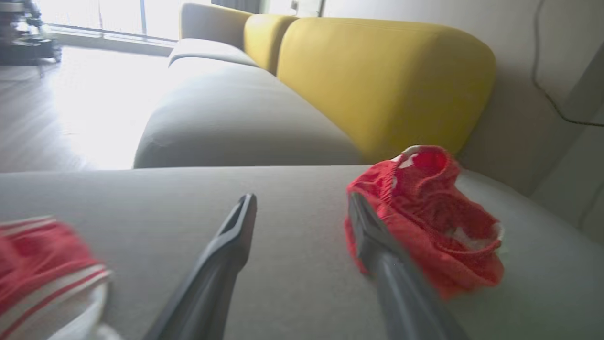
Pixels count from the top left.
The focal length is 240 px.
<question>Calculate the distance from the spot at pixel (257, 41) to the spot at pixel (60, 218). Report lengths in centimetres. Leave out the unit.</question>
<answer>172.1</answer>
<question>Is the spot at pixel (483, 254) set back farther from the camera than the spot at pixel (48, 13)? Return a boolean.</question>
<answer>false</answer>
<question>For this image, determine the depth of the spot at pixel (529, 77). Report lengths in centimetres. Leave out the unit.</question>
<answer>56.7</answer>
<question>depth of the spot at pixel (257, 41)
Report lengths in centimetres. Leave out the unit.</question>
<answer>164.2</answer>
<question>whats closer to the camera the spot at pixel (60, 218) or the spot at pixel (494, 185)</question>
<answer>spot at pixel (60, 218)</answer>
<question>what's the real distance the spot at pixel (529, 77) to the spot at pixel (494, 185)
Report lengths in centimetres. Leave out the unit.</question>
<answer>30.0</answer>
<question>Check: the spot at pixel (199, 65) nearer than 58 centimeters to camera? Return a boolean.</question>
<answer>false</answer>
